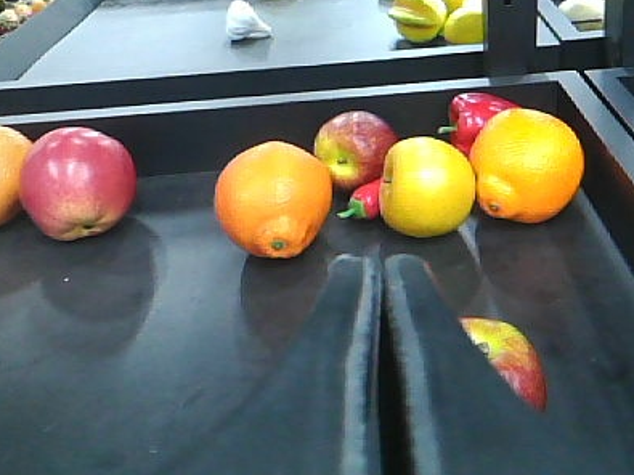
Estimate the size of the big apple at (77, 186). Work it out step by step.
True size ≈ 9.5 cm
Endpoints: (77, 127), (77, 238)
Size in pixels = 238 - 127 = 111 px
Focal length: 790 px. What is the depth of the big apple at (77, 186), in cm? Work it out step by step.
Depth = focal length × true size / size in pixels = 790 × 9.5 / 111 = 67.6 cm
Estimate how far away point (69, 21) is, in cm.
134.1
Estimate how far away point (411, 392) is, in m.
0.08
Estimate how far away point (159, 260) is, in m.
0.66
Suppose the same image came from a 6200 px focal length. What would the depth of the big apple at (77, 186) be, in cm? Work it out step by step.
Depth = focal length × true size / size in pixels = 6200 × 9.5 / 111 = 530.6 cm
